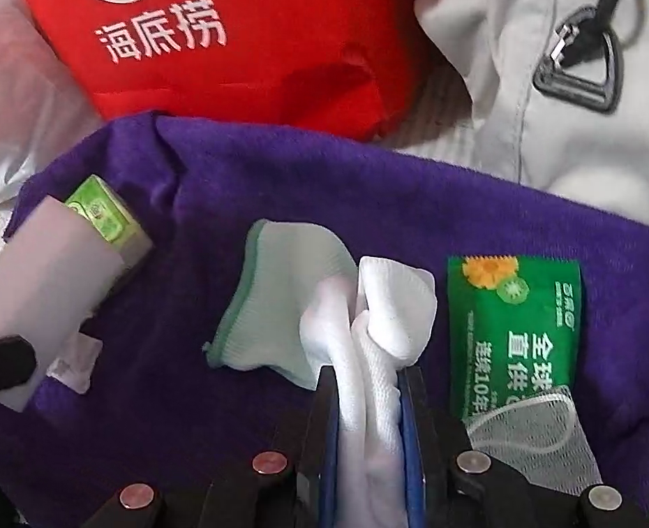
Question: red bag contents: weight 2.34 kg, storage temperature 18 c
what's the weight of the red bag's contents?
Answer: 2.34 kg

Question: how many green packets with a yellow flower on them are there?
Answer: just one

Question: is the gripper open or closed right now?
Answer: closed on some white fabric

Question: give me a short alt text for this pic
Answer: gripper holding white fabric over a purple cloth

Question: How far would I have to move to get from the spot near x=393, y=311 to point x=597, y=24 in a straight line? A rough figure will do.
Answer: approximately 0.12 m

